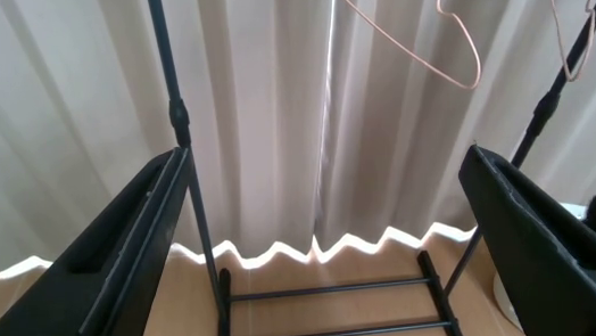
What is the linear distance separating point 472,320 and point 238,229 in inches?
34.21

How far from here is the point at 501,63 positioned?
0.97 m

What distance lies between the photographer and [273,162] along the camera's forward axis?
1174mm

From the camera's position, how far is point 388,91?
1013 millimetres

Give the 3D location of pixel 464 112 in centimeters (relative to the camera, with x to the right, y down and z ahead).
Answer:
(47.1, -15.8, 105.5)

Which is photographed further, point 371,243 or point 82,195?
point 371,243

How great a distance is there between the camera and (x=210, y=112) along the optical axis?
99.7 cm

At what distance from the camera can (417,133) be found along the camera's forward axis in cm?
116.3

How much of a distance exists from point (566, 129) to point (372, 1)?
0.79m

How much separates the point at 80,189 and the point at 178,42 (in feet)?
1.99

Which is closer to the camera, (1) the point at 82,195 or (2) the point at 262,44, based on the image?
(2) the point at 262,44

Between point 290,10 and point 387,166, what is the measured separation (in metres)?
0.57

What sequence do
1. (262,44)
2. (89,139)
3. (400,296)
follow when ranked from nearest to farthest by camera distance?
(262,44)
(89,139)
(400,296)

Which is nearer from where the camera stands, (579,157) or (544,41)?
(544,41)

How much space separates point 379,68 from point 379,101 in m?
0.10

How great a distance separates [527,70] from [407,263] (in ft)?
2.60

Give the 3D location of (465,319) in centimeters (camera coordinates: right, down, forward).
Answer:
(57.9, 52.2, 126.7)

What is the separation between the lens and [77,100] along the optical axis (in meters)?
0.92

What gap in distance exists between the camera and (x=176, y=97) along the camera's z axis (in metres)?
0.67

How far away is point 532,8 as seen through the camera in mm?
899

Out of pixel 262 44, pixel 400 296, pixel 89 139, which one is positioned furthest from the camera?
pixel 400 296

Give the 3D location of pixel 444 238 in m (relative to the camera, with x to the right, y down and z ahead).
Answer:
(0.606, 0.292, 1.536)

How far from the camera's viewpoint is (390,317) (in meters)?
1.28
